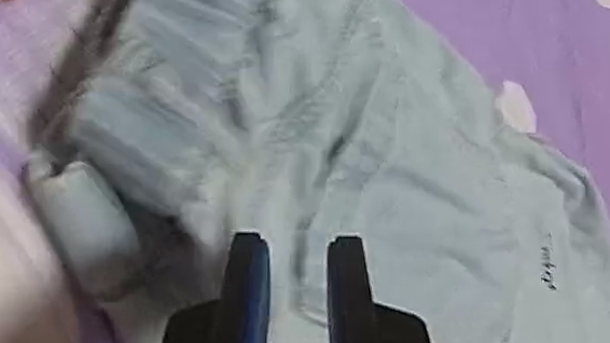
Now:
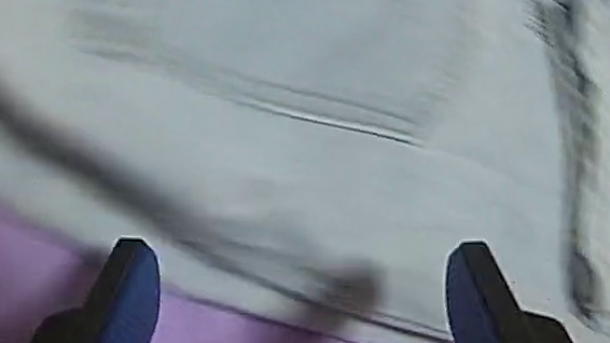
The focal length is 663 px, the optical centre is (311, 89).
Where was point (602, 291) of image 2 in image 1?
out of view
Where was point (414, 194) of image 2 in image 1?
out of view
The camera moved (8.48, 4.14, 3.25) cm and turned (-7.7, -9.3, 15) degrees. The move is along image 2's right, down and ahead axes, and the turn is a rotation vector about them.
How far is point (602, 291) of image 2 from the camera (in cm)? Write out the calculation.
Same point in image 1: out of view, so can't triangulate
Depth ≈ 20.7 cm
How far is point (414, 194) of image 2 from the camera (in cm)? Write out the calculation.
Same point in image 1: out of view, so can't triangulate
Depth ≈ 17.5 cm
